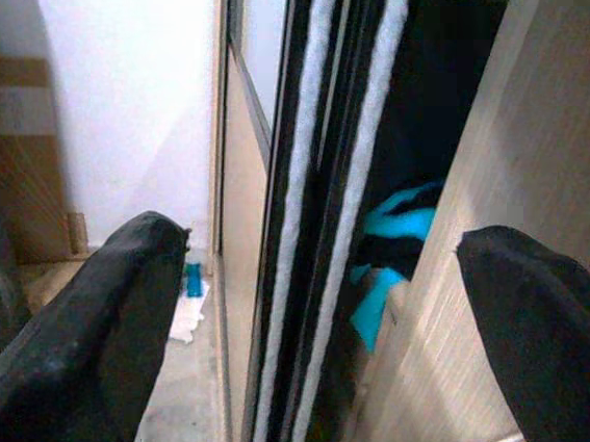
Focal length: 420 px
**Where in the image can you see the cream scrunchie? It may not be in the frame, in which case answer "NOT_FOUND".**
NOT_FOUND

